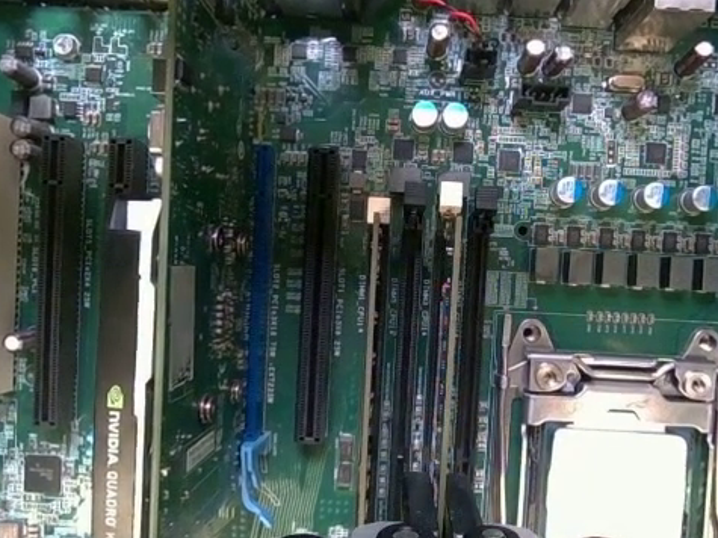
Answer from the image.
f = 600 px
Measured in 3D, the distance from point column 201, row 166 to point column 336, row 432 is 9.5 cm.
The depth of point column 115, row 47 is 19.6 cm.
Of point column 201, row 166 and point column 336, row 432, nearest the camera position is point column 201, row 166.
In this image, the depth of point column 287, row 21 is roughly 19.3 cm.
